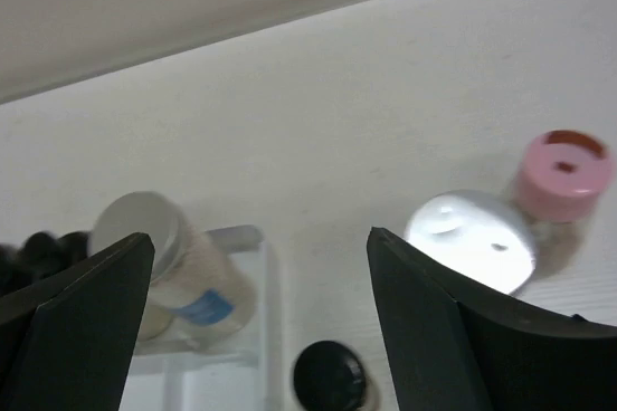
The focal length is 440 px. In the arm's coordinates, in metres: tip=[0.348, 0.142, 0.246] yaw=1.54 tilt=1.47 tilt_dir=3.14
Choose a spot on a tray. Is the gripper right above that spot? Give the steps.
Tray: at (188, 397)
Where the gripper would land: (332, 334)
Error right in the picture ≈ -0.137 m
Error up in the picture ≈ -0.013 m
Picture right, in the arm's axes = (cos(yaw), sin(yaw)) = (cos(1.54), sin(1.54)) = (0.031, 1.000)
Picture up, in the arm's axes = (-sin(yaw), cos(yaw)) = (-1.000, 0.031)
Move = error right * picture right + error up * picture up = -0.137 * (0.031, 1.000) + (-0.013) * (-1.000, 0.031) = (0.009, -0.137) m
Target = tip + move = (0.348, 0.142) + (0.009, -0.137) = (0.357, 0.005) m
Distance to move = sqrt(0.009^2 + (-0.137)^2) = 0.137 m
Lined up (within 0.02 m)? 0.137 >= 0.02, so no
